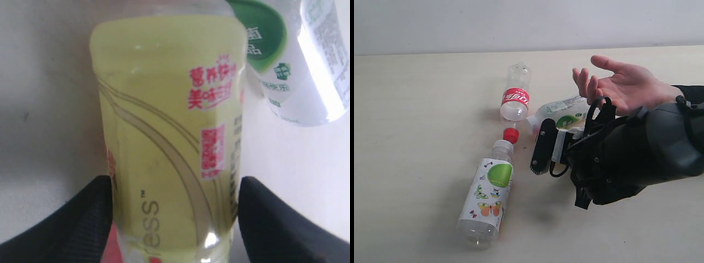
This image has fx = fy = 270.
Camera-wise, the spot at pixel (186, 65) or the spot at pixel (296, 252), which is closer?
spot at pixel (296, 252)
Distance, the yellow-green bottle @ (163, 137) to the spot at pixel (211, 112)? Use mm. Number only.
19
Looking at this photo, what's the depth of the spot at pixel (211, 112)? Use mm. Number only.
97
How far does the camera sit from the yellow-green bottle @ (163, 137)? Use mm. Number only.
98
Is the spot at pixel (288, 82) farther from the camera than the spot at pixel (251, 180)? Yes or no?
Yes
